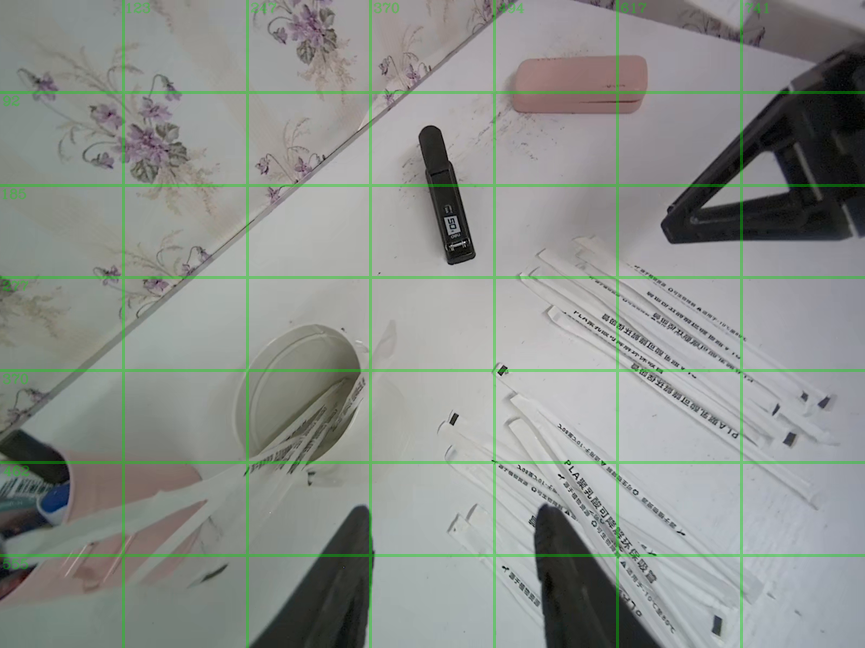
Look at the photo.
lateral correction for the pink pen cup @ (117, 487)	left
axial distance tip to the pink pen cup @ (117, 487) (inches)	4.8
